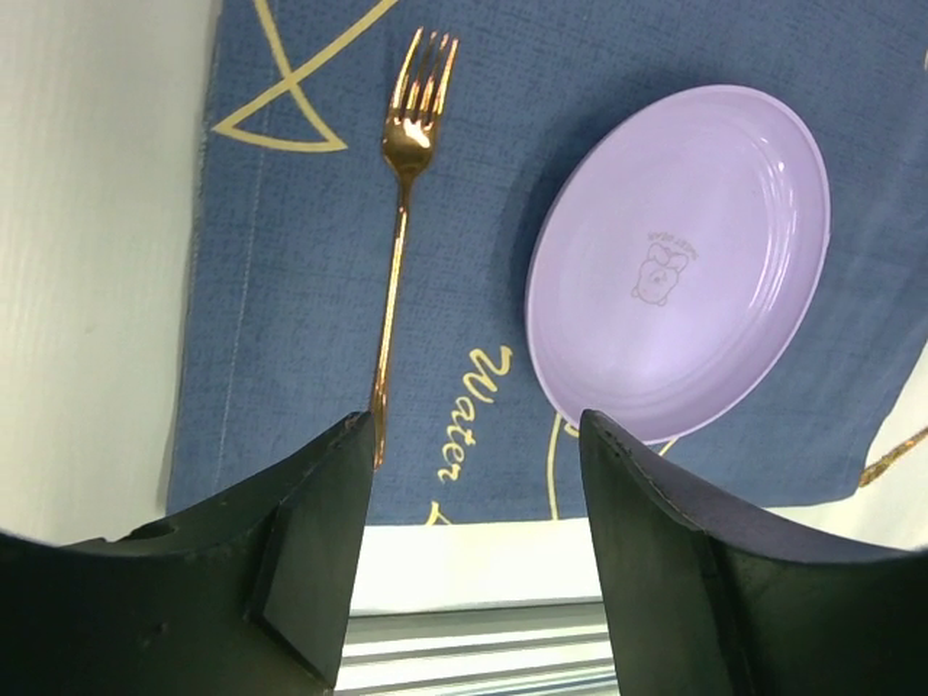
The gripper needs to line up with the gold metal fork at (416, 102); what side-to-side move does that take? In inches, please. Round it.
1 inch left
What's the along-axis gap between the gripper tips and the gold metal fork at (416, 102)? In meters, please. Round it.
Around 0.15 meters
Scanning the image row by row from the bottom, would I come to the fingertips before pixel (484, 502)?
No
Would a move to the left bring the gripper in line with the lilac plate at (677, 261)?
No
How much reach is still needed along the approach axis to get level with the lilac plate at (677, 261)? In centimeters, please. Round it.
Around 17 centimeters
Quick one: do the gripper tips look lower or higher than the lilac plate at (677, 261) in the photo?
Lower
